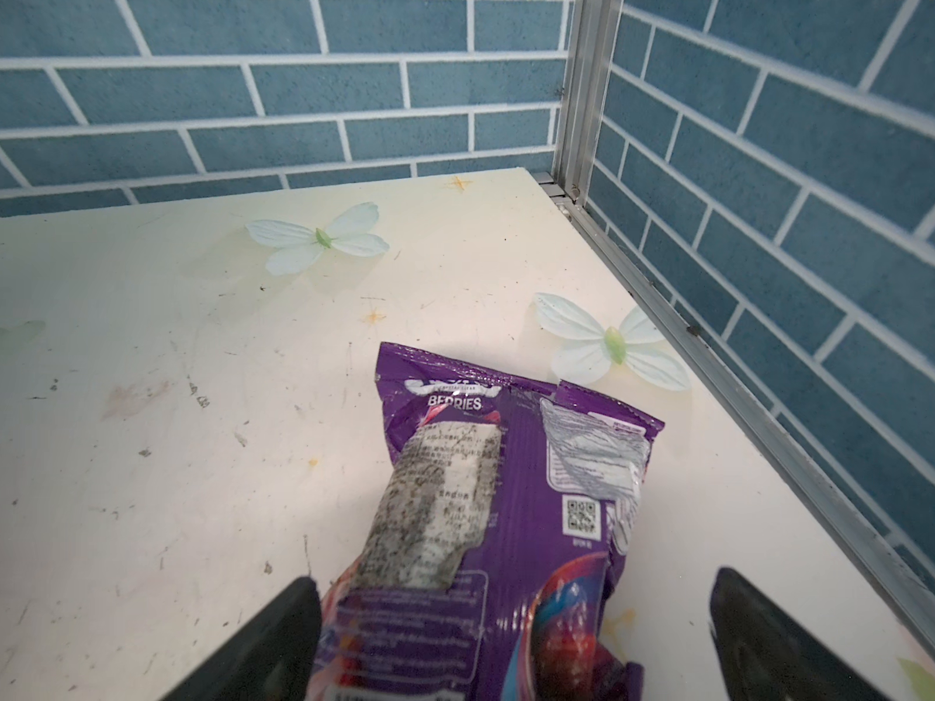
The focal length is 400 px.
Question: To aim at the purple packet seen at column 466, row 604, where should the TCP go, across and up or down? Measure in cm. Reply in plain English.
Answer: It needs 1.0 cm to the left and 1.1 cm down.

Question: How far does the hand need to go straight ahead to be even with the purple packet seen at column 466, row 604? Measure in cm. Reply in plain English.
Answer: Roughly 0.5 cm.

